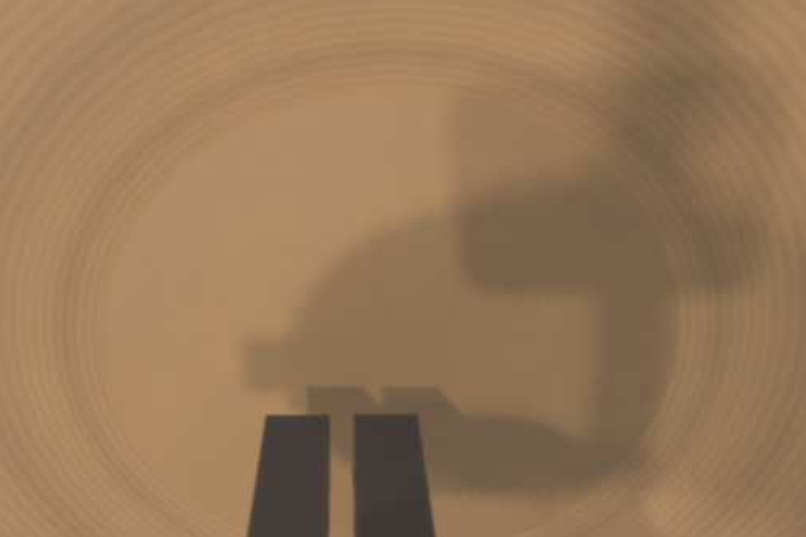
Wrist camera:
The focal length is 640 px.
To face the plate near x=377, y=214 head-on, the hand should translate 8 millimeters to the right and 45 millimeters up.
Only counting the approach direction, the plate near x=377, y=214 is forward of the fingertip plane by 20 millimeters.
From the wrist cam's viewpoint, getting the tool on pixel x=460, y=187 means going up.
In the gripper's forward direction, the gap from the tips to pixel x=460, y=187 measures 19 millimeters.
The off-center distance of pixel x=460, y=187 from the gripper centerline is 25 millimeters to the right.
